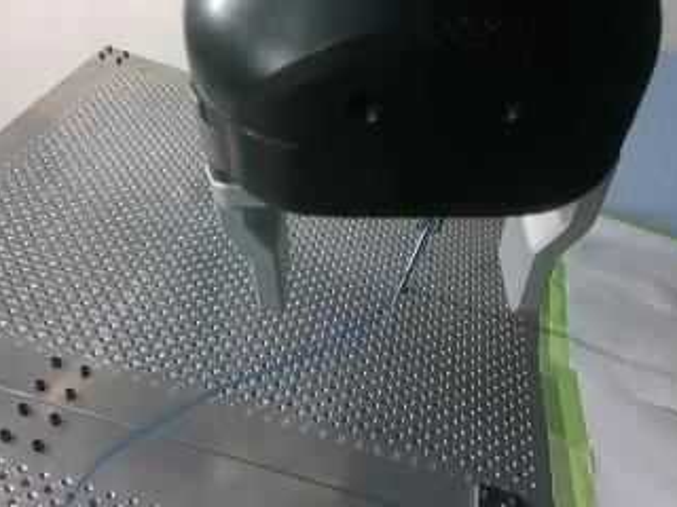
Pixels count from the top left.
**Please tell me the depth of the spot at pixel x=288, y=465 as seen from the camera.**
It's roughly 24.7 inches from the lens.

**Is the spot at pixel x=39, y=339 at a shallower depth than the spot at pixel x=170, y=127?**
yes

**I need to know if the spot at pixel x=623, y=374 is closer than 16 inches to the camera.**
no

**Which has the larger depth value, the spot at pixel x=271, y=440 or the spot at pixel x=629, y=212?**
The more distant is the spot at pixel x=629, y=212.

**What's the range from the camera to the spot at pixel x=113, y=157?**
The spot at pixel x=113, y=157 sits about 36.6 inches away.

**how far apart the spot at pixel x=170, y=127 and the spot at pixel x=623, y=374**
approx 30.0 inches

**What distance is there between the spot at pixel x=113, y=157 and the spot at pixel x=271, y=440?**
They're about 19.8 inches apart.

